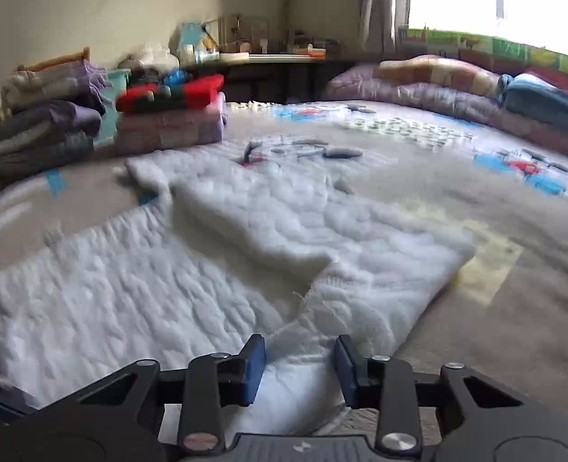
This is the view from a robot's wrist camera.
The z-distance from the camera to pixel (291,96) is 82.6 inches.
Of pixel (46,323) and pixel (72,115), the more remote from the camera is pixel (72,115).
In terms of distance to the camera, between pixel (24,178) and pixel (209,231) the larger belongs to pixel (24,178).
